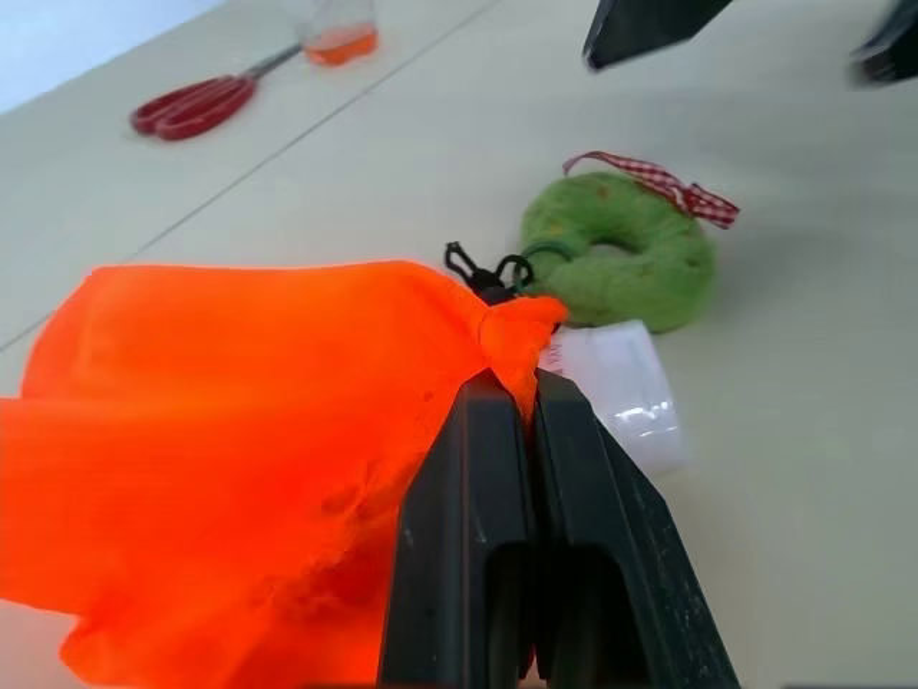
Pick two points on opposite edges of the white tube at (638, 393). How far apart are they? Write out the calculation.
Real size ≈ 3.4 cm
Edges: (576, 329), (682, 438)
Size in pixels = √((682 − 576)² + (438 − 329)²) = 152 px
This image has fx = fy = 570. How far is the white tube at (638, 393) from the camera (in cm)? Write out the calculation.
Depth = focal length × real size / size in pixels = 570 × 3.4 / 152 = 12.8 cm
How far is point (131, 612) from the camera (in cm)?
12.7
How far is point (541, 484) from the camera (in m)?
0.068
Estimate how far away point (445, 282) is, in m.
0.139
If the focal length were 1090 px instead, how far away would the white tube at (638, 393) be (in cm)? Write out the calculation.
Depth = focal length × real size / size in pixels = 1090 × 3.4 / 152 = 24.4 cm
